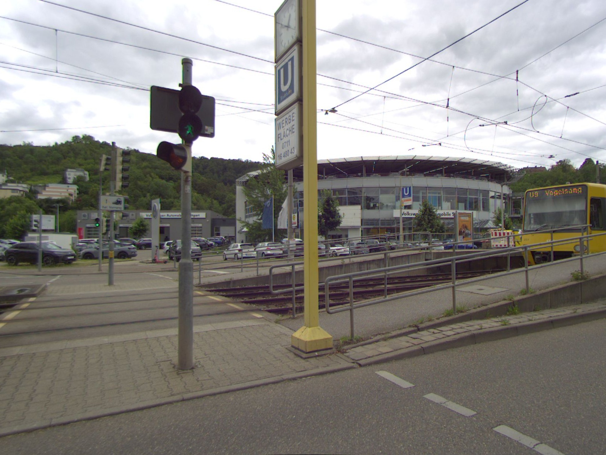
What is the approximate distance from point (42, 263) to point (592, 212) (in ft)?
97.9

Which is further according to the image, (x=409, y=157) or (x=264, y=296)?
(x=409, y=157)

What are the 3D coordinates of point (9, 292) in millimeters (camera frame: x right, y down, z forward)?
(-7906, 1673, 10209)

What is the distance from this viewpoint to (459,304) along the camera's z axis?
243 inches

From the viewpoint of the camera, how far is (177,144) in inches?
161

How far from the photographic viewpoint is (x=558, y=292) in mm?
7516

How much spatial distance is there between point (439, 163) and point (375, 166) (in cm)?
1006

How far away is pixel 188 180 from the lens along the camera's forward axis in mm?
4318

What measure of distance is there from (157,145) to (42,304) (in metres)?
6.86

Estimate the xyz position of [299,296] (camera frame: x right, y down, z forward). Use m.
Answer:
(-0.08, 1.73, 9.68)

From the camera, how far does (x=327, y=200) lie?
3274cm

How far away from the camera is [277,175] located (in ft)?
175

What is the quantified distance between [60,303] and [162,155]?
22.6 ft

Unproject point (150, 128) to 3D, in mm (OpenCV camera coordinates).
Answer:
(-1729, -1079, 4284)

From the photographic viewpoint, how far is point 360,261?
15898mm

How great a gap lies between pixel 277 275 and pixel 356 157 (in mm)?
42398

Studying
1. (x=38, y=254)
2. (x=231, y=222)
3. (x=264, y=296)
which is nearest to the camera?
(x=264, y=296)

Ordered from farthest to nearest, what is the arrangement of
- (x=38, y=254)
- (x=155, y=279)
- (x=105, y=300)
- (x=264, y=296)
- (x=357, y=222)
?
(x=357, y=222) > (x=38, y=254) > (x=155, y=279) > (x=264, y=296) > (x=105, y=300)

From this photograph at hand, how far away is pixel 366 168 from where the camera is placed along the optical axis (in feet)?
209

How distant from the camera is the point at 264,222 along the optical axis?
47572 mm

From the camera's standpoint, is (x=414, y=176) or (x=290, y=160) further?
(x=414, y=176)

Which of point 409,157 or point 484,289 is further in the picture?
point 409,157

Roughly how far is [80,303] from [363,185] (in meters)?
49.4
